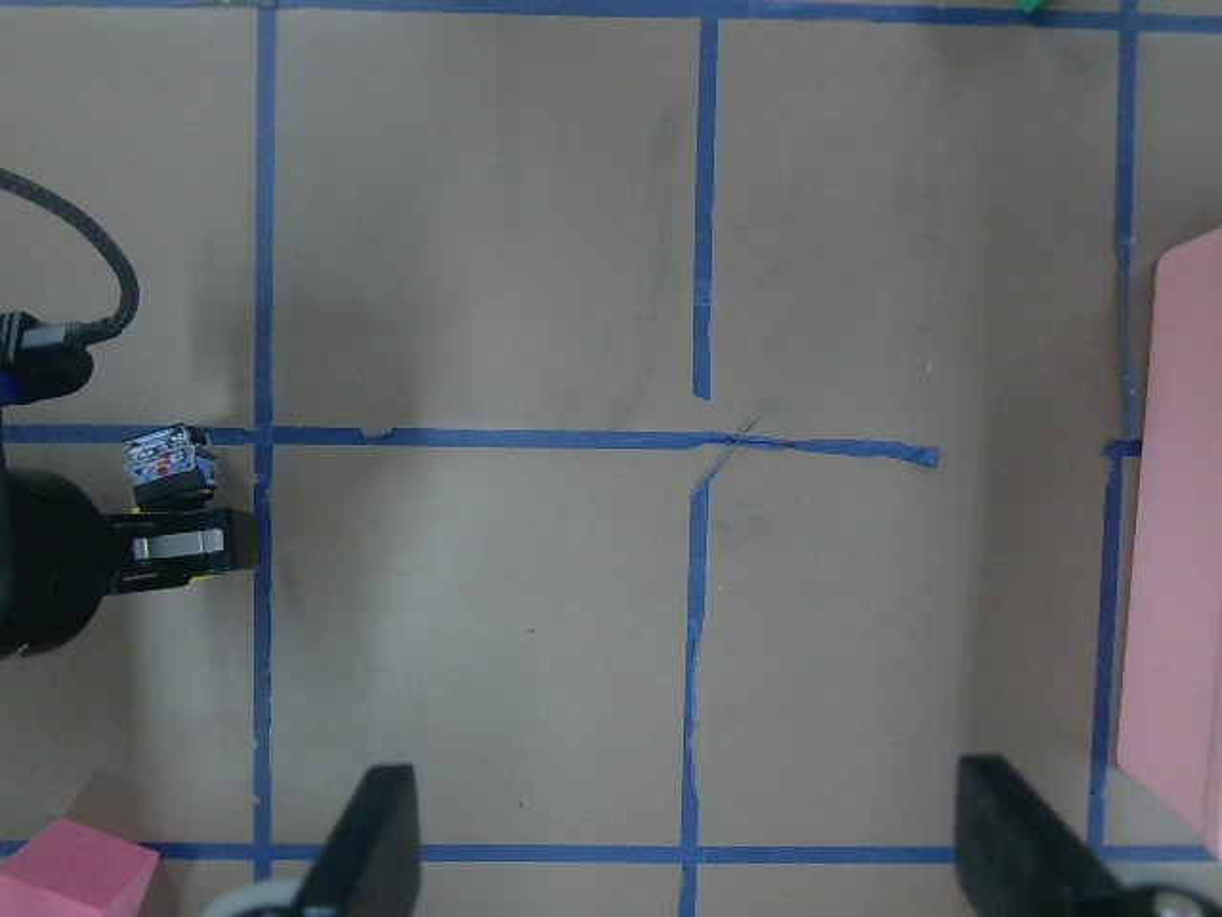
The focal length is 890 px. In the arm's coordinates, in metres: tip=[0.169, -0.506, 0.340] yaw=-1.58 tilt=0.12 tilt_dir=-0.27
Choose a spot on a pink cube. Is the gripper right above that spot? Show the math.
Pink cube: pixel (73, 870)
Spot straight below the gripper: (624, 574)
Gap right in the image ~ -0.292 m
Gap up in the image ~ -0.145 m
Image right, in the arm's axes = (cos(yaw), sin(yaw)) = (cos(-1.58), sin(-1.58)) = (-0.009, -1.000)
Image up, in the arm's axes = (-sin(yaw), cos(yaw)) = (1.000, -0.009)
Move = gap right * image right + gap up * image up = -0.292 * (-0.009, -1.000) + (-0.145) * (1.000, -0.009) = (-0.142, 0.293) m
Goal = tip + move = (0.169, -0.506) + (-0.142, 0.293) = (0.027, -0.213) m
Distance to move = sqrt((-0.142)**2 + 0.293**2) = 0.326 m
Lined up (within 0.02 m)? 0.326 >= 0.02, so no
